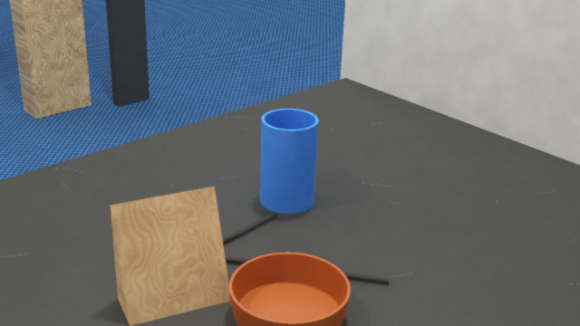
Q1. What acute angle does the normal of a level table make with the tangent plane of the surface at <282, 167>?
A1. 0 deg

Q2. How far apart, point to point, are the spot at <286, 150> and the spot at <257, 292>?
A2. 0.180m

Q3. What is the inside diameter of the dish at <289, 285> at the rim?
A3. 0.106m

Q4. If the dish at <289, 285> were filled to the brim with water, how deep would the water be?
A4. 0.029m

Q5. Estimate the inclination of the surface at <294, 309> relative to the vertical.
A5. 90 deg

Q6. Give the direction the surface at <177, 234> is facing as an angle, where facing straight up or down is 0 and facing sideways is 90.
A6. 66 deg

